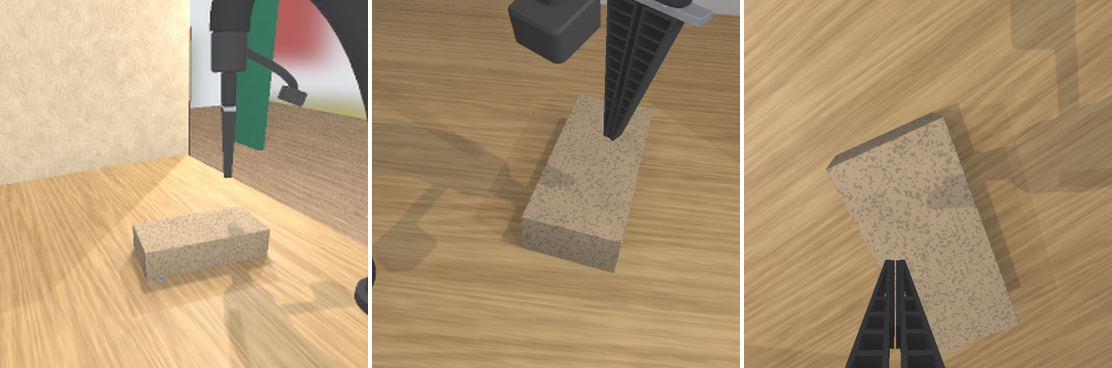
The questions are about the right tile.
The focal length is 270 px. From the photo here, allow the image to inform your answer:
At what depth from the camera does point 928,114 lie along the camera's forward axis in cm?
26.1

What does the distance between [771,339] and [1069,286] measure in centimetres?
38.0

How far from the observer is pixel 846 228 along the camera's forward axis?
289 millimetres

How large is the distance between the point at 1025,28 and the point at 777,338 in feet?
1.428

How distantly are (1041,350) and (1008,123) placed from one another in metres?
0.322

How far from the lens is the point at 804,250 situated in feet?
0.946

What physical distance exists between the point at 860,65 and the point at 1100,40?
0.226 metres

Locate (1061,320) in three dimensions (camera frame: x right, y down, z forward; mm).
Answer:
(176, 182, 383)

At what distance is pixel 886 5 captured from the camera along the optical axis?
232 millimetres

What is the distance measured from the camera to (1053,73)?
0.908 ft

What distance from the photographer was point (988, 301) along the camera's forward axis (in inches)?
11.04

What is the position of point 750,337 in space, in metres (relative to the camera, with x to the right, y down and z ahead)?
(-0.218, 0.188, 0.311)

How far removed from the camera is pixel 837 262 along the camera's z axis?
0.300m

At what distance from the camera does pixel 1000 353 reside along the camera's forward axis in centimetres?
38.6

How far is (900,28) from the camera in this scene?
0.785 feet

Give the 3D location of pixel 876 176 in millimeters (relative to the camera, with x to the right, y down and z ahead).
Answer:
(-43, -6, 220)
